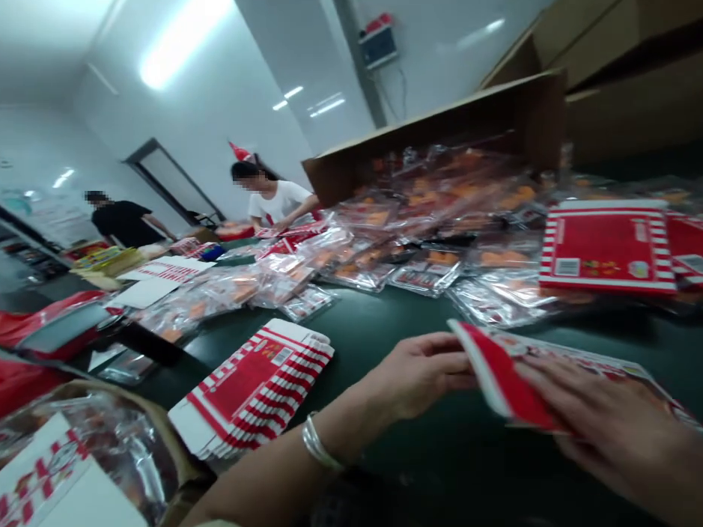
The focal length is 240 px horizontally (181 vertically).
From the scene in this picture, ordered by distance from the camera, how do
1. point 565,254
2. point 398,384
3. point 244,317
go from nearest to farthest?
point 398,384 < point 565,254 < point 244,317

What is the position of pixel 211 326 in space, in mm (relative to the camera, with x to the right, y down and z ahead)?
(-474, 282, 746)

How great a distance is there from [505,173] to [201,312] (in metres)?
1.122

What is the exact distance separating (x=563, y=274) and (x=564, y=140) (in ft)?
1.625

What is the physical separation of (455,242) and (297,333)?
598 millimetres

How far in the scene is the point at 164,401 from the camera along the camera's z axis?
573 mm

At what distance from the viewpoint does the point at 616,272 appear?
40.6 centimetres

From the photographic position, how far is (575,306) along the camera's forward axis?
1.443 feet

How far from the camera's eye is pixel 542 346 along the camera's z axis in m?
0.303

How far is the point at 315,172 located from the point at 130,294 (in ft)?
4.101

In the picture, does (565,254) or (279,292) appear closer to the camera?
(565,254)

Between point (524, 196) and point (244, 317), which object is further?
point (244, 317)

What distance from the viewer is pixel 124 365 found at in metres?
0.623

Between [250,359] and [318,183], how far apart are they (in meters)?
0.722

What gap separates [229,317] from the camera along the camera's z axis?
0.741 metres

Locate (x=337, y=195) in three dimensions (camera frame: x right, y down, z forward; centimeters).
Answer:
(-5.7, -35.0, 91.0)

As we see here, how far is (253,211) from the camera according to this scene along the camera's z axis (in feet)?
5.689

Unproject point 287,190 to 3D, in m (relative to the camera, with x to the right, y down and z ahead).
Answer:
(-0.432, -0.647, 1.518)

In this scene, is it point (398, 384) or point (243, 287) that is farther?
point (243, 287)

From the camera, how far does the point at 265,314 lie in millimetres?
699

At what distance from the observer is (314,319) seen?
1.947ft

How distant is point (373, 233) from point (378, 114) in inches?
57.48

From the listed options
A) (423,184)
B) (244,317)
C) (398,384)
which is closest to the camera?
(398,384)
